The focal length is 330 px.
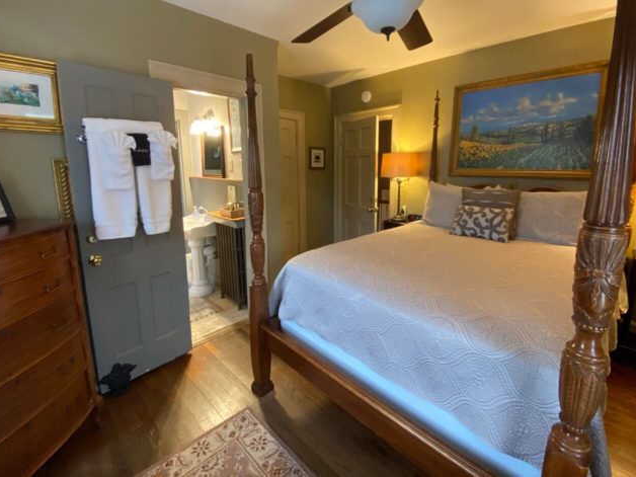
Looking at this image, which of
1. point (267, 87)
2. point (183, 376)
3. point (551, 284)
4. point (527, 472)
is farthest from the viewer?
point (267, 87)

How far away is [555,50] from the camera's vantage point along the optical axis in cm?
261

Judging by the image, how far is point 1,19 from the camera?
1622 mm

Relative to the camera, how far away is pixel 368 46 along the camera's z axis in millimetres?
2954

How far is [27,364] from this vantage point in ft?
4.65

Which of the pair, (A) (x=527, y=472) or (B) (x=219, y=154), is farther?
(B) (x=219, y=154)

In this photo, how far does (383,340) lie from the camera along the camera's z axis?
1366 millimetres

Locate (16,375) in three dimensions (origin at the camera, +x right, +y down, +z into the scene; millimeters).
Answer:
(-1192, 542, 1368)

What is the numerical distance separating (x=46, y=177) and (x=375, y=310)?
1.84 meters

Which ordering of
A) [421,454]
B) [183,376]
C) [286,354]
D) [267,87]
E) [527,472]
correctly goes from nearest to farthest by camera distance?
1. [527,472]
2. [421,454]
3. [286,354]
4. [183,376]
5. [267,87]

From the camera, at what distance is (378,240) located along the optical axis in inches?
91.4

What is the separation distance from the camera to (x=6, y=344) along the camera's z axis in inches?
52.5

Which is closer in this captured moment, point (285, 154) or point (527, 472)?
point (527, 472)

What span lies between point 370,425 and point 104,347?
1.66 meters

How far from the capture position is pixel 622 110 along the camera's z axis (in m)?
0.61

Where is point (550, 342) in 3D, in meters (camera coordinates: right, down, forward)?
(0.73, 0.33, 1.02)

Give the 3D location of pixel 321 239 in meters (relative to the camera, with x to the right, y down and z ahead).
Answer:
(0.06, 0.01, 4.60)

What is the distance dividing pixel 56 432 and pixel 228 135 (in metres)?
2.77

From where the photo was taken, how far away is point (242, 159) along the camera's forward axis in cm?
288

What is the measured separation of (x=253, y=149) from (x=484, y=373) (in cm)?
149

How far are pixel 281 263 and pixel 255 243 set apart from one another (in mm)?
1299

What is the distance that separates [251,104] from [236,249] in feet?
5.25

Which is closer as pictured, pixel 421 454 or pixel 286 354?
pixel 421 454
